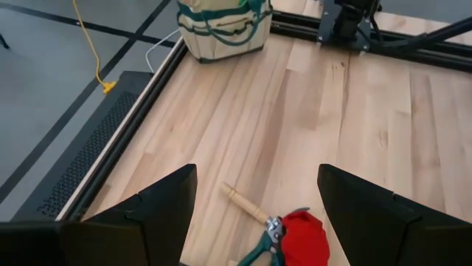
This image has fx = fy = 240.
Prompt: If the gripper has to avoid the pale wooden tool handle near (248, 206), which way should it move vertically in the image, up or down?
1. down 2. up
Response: 2. up

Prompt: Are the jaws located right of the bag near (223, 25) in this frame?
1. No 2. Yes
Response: 2. Yes

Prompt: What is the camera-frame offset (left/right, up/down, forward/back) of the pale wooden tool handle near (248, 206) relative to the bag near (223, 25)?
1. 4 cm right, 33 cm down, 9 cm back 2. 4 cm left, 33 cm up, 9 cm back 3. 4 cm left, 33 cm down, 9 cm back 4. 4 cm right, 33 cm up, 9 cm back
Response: 1. 4 cm right, 33 cm down, 9 cm back

